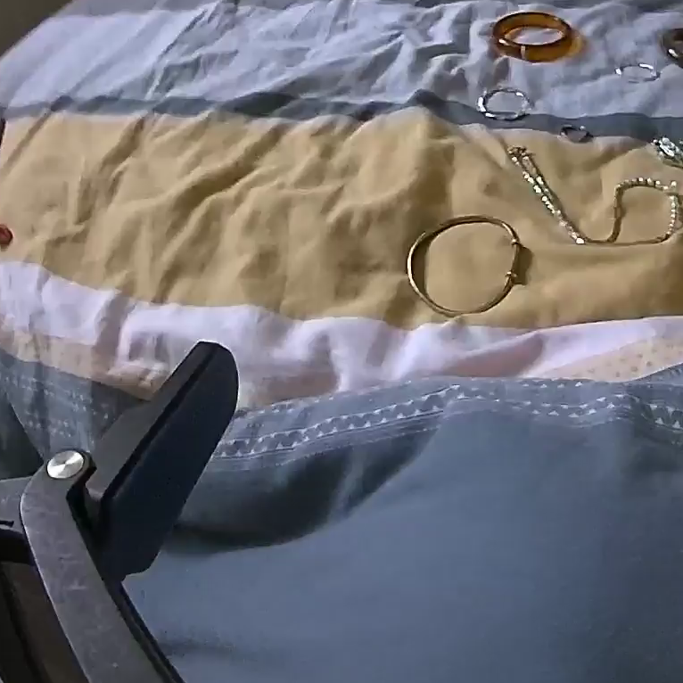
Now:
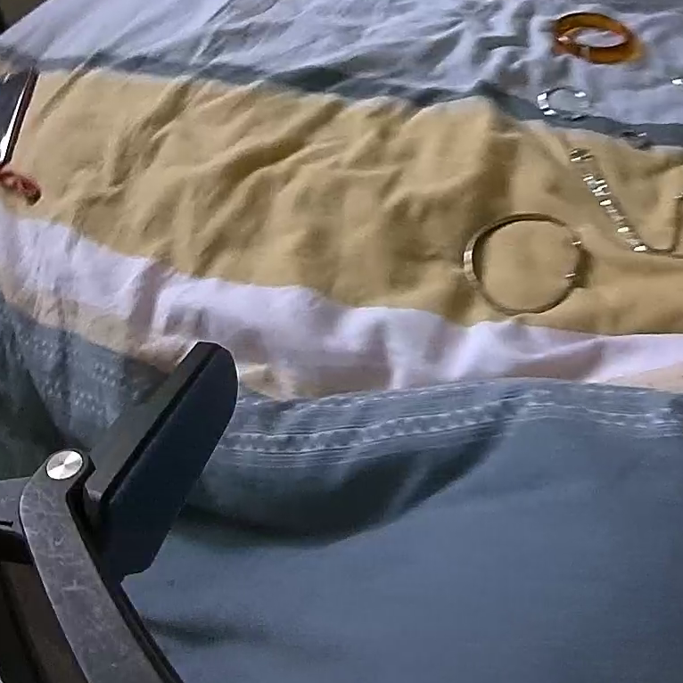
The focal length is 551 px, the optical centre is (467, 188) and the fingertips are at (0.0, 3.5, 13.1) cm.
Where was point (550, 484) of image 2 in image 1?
[484, 476]
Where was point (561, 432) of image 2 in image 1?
[490, 424]
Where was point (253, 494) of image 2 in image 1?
[208, 499]
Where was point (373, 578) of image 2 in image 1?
[319, 573]
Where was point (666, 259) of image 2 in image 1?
[607, 248]
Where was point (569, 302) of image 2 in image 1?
[509, 299]
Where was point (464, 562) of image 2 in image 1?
[403, 554]
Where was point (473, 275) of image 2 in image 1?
[414, 281]
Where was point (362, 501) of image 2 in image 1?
[306, 501]
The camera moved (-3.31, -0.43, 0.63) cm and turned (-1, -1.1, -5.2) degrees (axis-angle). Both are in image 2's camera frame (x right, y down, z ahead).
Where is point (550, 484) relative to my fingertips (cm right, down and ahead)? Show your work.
Same point in image 1: (484, 476)
Lens distortion: too large to triangulate
Depth ≈ 20.9 cm
Right of the camera ≈ 3.5 cm
Down from the camera ≈ 12.7 cm
Offset = (right, down, depth) − fingertips = (3.5, 12.7, 20.9) − (0.0, 3.5, 13.1) = (3.5, 9.2, 7.8) cm
Would closing now pinch that exact spot? no
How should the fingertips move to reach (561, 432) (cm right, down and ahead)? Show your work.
Same point in image 1: (490, 424)
Lens distortion: too large to triangulate
Depth ≈ 22.2 cm
Right of the camera ≈ 4.1 cm
Down from the camera ≈ 10.7 cm
Offset = (right, down, depth) − fingertips = (4.1, 10.7, 22.2) − (0.0, 3.5, 13.1) = (4.1, 7.2, 9.1) cm
Would closing now pinch that exact spot? no
